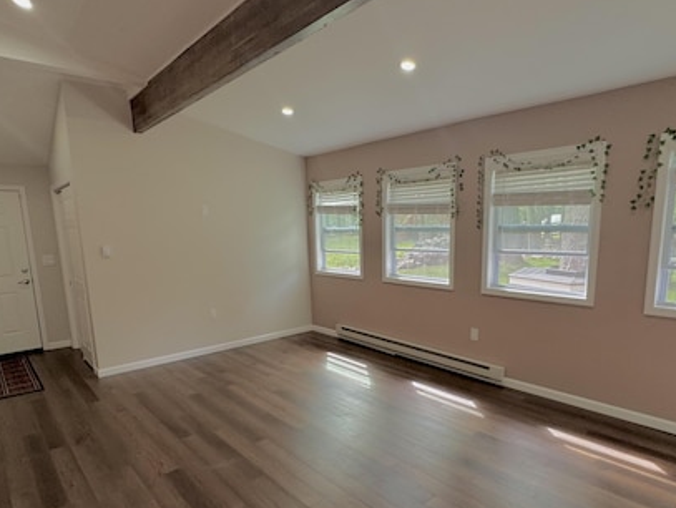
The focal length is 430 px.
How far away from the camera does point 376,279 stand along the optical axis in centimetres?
513

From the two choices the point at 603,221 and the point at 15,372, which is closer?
the point at 603,221

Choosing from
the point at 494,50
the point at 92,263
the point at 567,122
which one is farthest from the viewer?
the point at 92,263

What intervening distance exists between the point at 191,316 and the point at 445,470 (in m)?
3.42

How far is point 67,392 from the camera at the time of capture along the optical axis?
390 cm

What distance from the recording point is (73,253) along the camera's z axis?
4.74m

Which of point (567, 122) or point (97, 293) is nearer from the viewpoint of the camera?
point (567, 122)

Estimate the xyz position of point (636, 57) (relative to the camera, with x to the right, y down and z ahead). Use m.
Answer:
(1.79, -1.15, 2.75)

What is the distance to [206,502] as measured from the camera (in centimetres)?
224

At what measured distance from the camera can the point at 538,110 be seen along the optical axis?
11.8 ft

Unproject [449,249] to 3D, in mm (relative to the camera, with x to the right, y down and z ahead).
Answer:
(1105, -9, 4337)

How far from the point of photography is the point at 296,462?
262 cm

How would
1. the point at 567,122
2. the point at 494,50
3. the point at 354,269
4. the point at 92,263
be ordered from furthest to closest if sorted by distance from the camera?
the point at 354,269 → the point at 92,263 → the point at 567,122 → the point at 494,50

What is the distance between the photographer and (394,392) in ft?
12.2

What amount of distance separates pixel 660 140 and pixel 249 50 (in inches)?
106

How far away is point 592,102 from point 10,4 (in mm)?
4024

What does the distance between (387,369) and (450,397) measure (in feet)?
2.90

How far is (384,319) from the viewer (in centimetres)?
503

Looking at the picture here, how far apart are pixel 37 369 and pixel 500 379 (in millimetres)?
4853

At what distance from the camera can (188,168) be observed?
16.0 feet

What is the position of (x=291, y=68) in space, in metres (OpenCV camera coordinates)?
(-0.36, -1.39, 3.51)

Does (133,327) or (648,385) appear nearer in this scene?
(648,385)

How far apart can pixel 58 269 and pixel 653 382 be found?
630 centimetres
